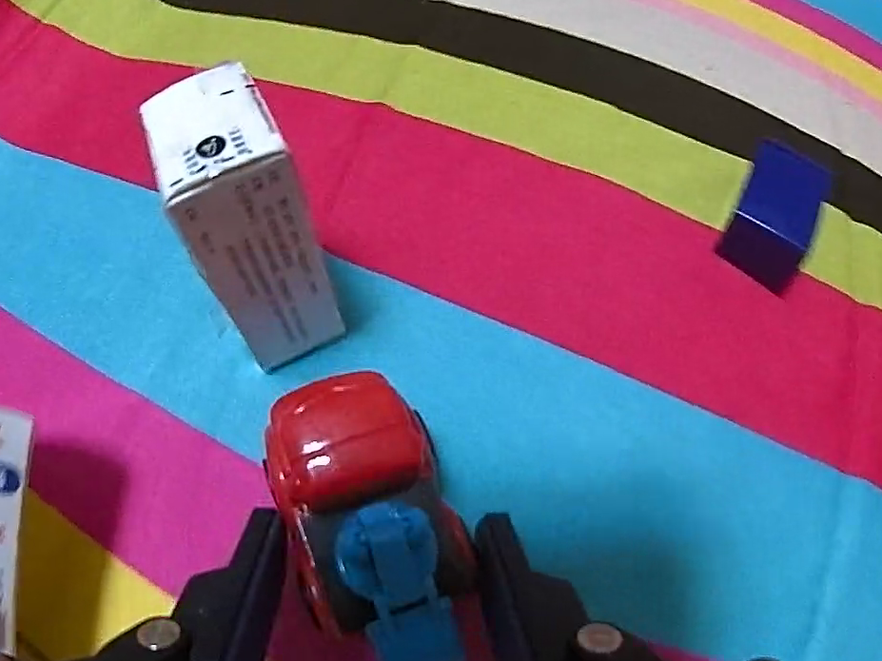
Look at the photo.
When the white box near (233, 202) is moved to the striped cloth near (524, 22), is the motion up or down in the image? Answer: up
Is the measured width of the white box near (233, 202) below 1 cm? Write 1 for yes and 0 for no. Answer: 0
one word, left or right: which side of the striped cloth near (524, 22) is the dark blue box near (767, 236) on in the picture? Answer: right
With respect to the camera, is the striped cloth near (524, 22) moved farther or closer when it's brought to the white box near (233, 202)? Answer: closer
Which direction in the image, down or up, should the striped cloth near (524, 22) be moved toward the dark blue box near (767, 236)? Answer: down
